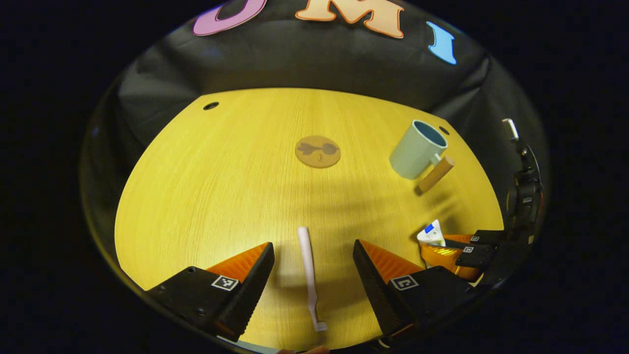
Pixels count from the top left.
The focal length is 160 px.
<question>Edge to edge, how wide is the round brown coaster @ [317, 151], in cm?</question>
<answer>8 centimeters</answer>
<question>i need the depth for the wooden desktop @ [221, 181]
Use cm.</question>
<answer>23 centimeters</answer>
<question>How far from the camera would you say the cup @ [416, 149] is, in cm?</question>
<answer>21 centimeters</answer>
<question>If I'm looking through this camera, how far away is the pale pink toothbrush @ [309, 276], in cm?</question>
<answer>15 centimeters</answer>
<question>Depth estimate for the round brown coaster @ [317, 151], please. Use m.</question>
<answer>0.28 meters</answer>
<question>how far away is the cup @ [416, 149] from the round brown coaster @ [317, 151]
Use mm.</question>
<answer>173 millimeters</answer>
